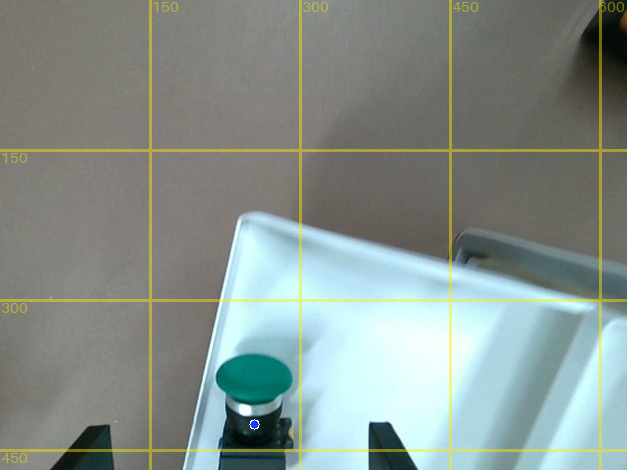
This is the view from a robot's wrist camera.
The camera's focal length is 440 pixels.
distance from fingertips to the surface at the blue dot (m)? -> Around 0.058 m to the surface at the blue dot.
